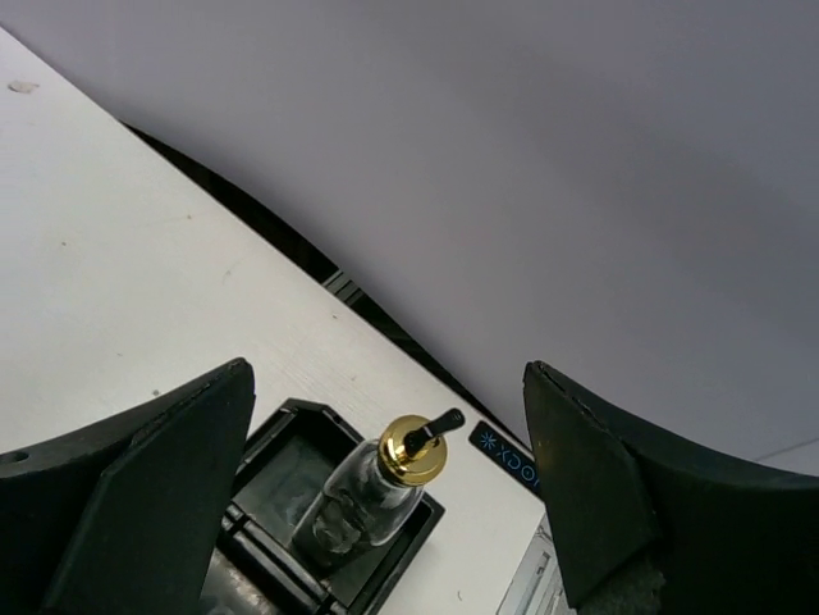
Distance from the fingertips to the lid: 11 cm.
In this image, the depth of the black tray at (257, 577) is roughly 38 cm.
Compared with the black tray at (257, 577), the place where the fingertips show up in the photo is higher.
